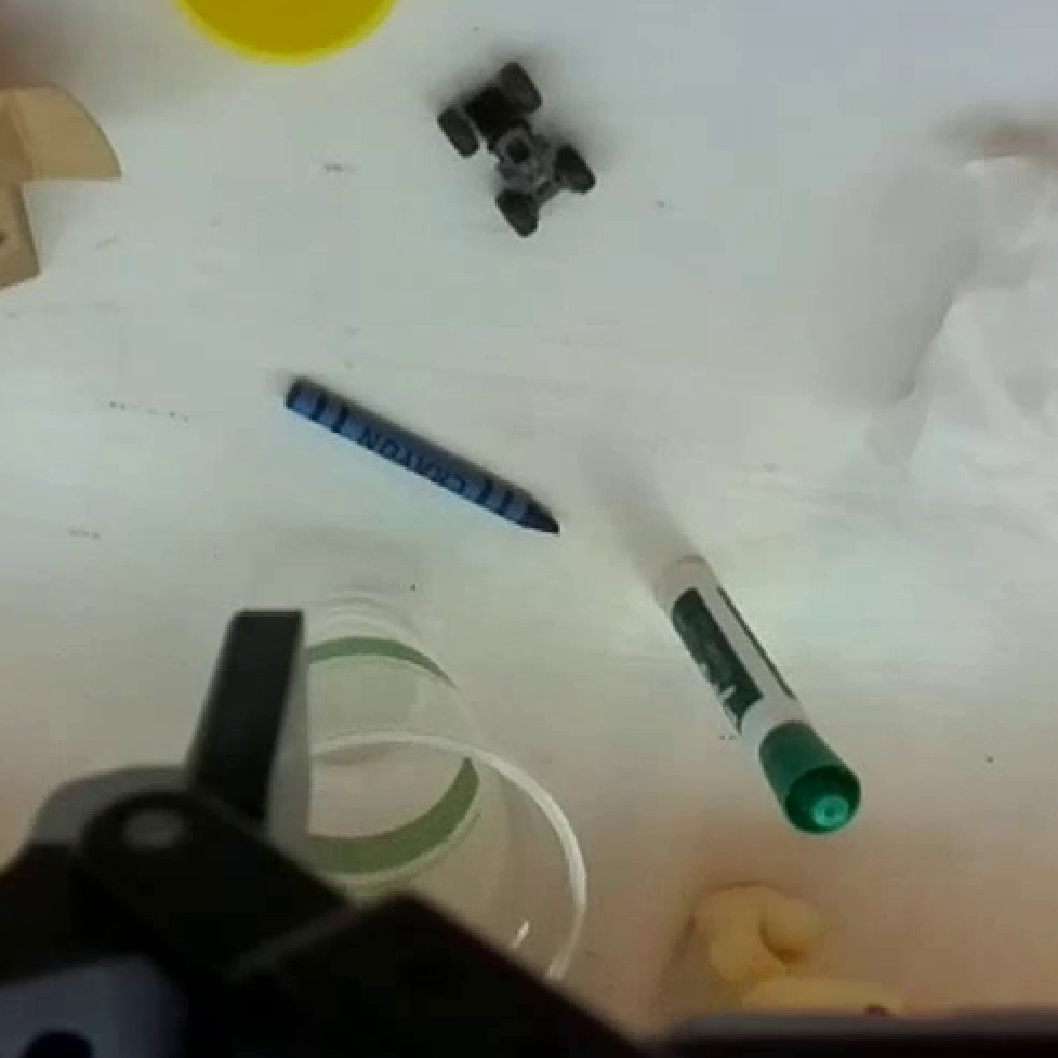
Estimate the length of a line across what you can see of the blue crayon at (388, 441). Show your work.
Real size ≈ 8.4 cm
Opposite edges: (288, 390), (558, 528)
Apparent size = √((558 − 288)² + (528 − 390)²) = 303 px
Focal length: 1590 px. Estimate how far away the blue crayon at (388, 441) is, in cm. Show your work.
Distance = focal length × real size ÷ apparent size = 1590 × 8.4 ÷ 303 = 44.1 cm
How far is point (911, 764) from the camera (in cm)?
48.8
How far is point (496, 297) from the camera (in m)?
0.42
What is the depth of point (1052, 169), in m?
0.41
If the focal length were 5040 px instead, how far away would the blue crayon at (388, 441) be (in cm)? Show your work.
Distance = focal length × real size ÷ apparent size = 5040 × 8.4 ÷ 303 = 139.7 cm
